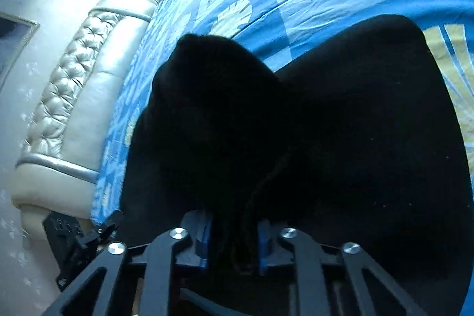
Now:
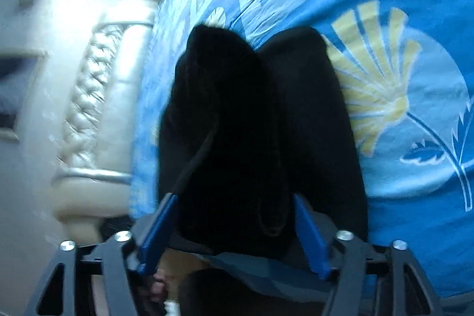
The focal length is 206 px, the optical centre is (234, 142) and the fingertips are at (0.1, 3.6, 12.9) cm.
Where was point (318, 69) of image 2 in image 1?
[428, 69]
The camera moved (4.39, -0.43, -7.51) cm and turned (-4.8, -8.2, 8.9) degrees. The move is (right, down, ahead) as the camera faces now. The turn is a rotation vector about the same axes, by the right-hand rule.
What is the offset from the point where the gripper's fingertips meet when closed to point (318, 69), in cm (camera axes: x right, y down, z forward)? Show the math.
Match in image 1: (428, 69)
Lens distortion: too large to triangulate
Depth by eye ≈ 12.5 cm
Right of the camera ≈ 5.7 cm
Down from the camera ≈ -5.0 cm
From the fingertips = (right, down, depth) - fingertips = (5.7, -5.0, 12.5) - (0.1, 3.6, 12.9) = (5.6, -8.6, -0.4) cm
Between the fingers? no
